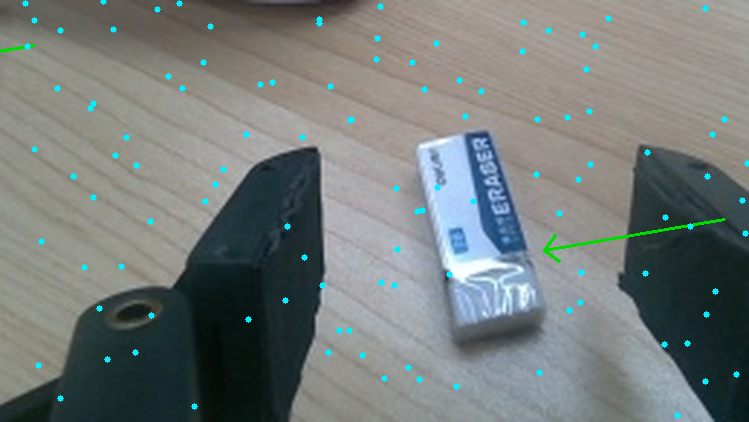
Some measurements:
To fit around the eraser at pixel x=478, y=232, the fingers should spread 1.7 centimeters.
